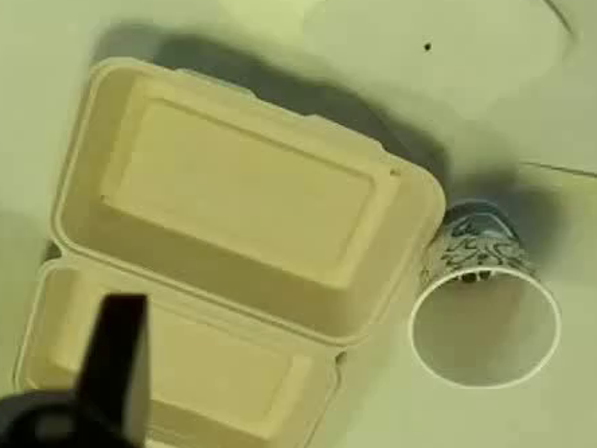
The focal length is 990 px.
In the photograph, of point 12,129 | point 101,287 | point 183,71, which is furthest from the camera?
point 101,287

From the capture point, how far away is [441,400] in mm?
757

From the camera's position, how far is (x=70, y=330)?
74.7cm

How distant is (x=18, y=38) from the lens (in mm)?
639

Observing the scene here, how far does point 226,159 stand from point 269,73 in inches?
2.67

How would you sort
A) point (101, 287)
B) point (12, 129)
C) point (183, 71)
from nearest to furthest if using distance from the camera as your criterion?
1. point (183, 71)
2. point (12, 129)
3. point (101, 287)

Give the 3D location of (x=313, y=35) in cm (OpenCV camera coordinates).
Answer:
(0.9, -11.8, 62.3)

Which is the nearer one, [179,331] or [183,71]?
[183,71]

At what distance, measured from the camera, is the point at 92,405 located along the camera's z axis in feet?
0.400

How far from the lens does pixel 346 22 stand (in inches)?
24.32

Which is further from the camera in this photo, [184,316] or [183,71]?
[184,316]

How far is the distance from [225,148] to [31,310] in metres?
0.193

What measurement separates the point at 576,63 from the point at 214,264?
271mm

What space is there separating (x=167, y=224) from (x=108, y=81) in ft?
0.413

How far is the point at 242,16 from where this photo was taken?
62.1cm

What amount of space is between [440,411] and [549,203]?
192 mm

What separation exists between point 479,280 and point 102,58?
29.7 centimetres

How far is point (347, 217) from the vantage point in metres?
0.682

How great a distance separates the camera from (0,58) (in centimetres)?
64.6

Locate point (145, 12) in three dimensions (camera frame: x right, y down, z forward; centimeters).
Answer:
(-9.8, -13.5, 62.4)

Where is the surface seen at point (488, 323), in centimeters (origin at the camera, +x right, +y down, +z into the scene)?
(12.4, 6.5, 65.8)

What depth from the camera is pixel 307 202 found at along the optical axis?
678mm
